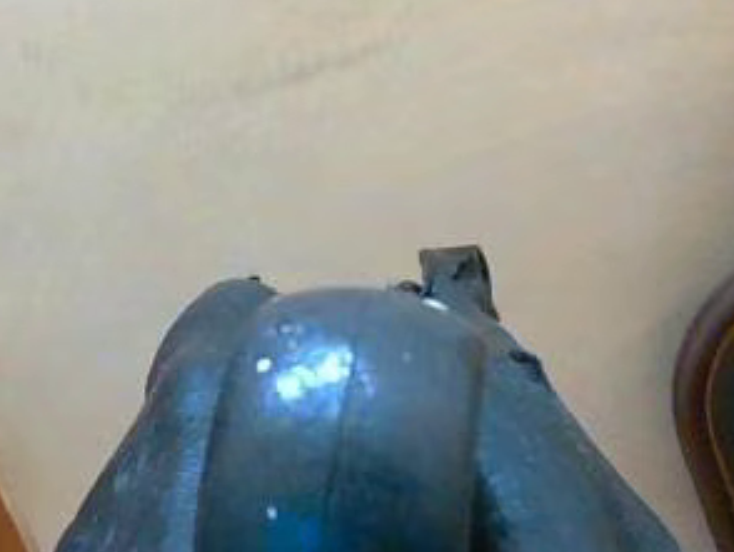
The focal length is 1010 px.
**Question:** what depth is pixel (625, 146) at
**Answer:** Approximately 23.5 in.

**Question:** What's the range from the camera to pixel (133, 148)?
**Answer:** 21.5 in or so.

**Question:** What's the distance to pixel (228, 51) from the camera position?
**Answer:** I'd say 21.0 in.

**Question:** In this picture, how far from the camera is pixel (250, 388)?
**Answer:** It's 2.5 in away.

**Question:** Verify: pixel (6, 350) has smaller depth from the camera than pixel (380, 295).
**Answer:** No.

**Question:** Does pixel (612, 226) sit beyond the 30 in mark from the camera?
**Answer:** No.

